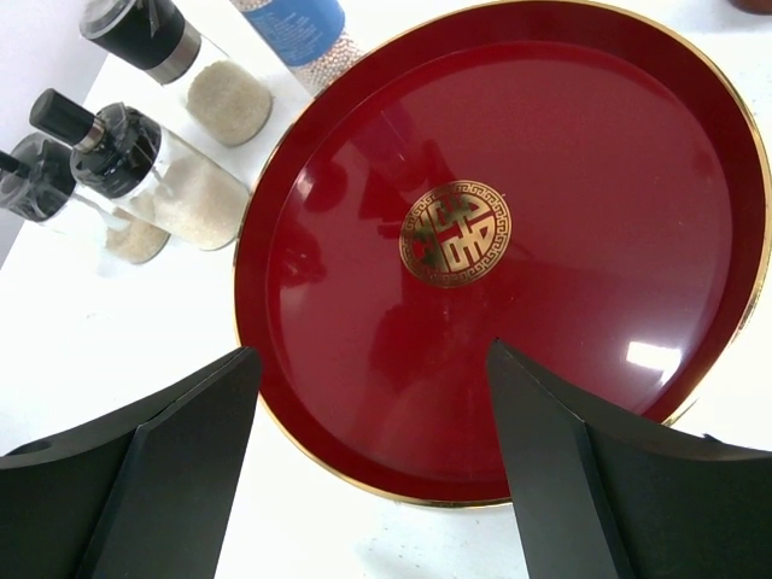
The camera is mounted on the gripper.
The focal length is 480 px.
approach-axis distance from fingertips to the dark-lidded jar seen at (127, 157): 17.3 cm
fingertip approach offset of the red tray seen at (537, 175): 14.7 cm
the gold emblem depth from viewpoint: 28.7 cm
the shaker seen at (146, 33) side relative to gripper (left/right): left
depth of the shaker seen at (146, 33): 30.9 cm
